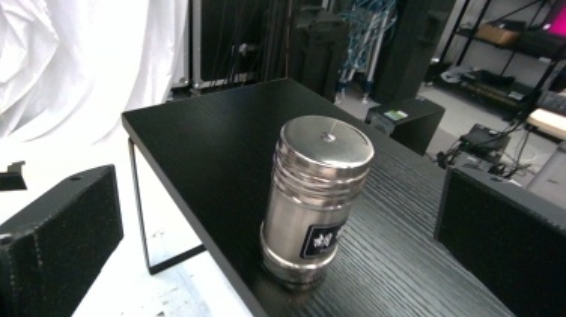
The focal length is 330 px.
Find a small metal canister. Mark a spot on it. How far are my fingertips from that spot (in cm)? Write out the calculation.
Where the fingertips would meet: at (272, 176), depth ≈ 11.2 cm
Small metal canister: at (322, 155), depth ≈ 13.0 cm
Forward = object depth - fingertip depth = 13.0 - 11.2 = 1.8 cm
Right of the fingertips ≈ 2.1 cm
Down from the fingertips ≈ -0.7 cm
Total distance = sqrt(forward^2 + right^2 + down^2) = sqrt(1.8^2 + 2.1^2 + (-0.7)^2) = 2.9 cm
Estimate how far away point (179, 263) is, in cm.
42.2
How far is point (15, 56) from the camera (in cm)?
140.4
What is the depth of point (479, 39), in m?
2.407
